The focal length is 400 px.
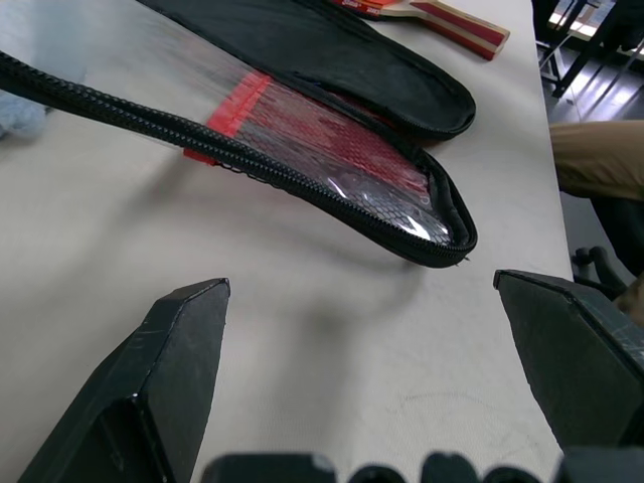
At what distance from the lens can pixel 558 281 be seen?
3.31 inches

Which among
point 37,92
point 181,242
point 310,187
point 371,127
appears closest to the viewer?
point 37,92

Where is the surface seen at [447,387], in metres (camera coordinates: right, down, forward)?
(0.040, 0.047, 0.127)

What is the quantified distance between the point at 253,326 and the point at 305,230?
0.04 meters

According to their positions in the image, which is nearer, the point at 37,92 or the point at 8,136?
the point at 37,92

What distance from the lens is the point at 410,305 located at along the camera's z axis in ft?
0.47

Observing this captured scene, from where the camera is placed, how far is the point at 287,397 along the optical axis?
113mm

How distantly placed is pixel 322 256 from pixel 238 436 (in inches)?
2.69

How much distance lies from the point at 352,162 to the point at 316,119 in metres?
0.03

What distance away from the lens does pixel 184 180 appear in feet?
0.50

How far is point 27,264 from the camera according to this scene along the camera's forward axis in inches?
4.61

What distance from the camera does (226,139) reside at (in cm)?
9.8

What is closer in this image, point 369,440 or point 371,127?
point 369,440

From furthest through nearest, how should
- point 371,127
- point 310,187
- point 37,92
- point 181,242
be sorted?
point 371,127 > point 181,242 > point 310,187 > point 37,92

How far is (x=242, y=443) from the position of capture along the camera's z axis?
0.10 m

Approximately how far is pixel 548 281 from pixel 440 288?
0.07m

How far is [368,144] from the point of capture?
0.18 metres

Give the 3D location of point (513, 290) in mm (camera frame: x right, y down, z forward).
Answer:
(47, 11, 96)

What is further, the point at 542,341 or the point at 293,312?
the point at 293,312

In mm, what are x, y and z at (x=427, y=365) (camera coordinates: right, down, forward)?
(35, 41, 131)

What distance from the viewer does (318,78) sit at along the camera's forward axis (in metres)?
0.21

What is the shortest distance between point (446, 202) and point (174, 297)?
11.0 centimetres

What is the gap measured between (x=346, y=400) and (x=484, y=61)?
0.31 meters
